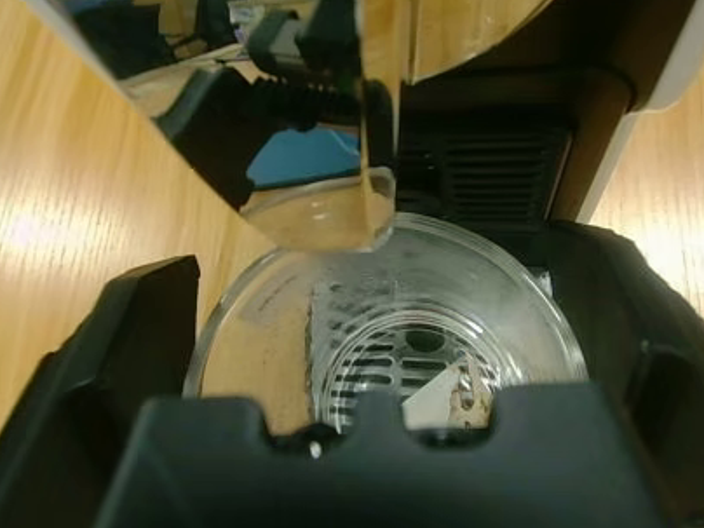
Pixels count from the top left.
Pixel (x=183, y=215) lies at roughly 24.6 cm from the camera.
Given pixel (x=117, y=100) and pixel (x=668, y=148), the farther one from the lens is pixel (x=117, y=100).
Measured point to point, pixel (x=183, y=215) and pixel (x=635, y=225) are 19.4 cm apart.
The camera sees pixel (x=16, y=183) at a depth of 27.7 cm.
